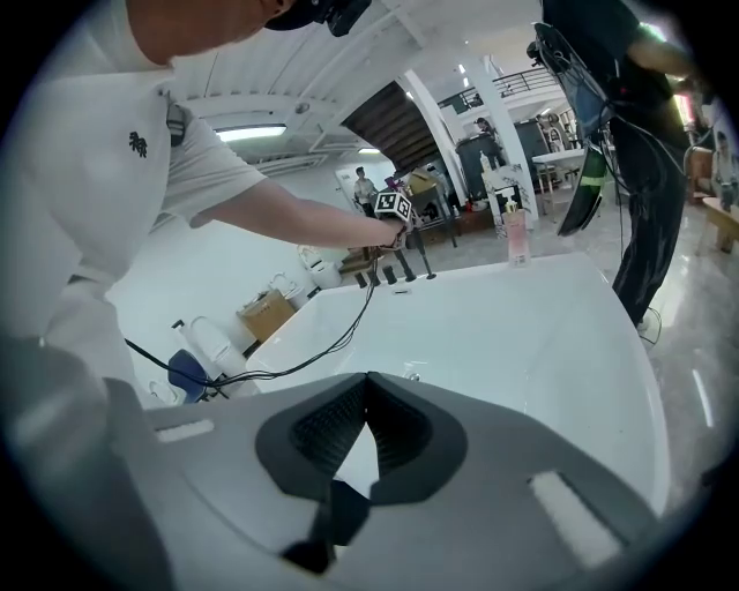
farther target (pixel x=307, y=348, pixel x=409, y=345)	pixel x=307, y=348
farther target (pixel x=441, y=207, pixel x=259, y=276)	pixel x=259, y=276
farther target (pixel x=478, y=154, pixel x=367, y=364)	pixel x=478, y=154
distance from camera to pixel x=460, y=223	2.37 m
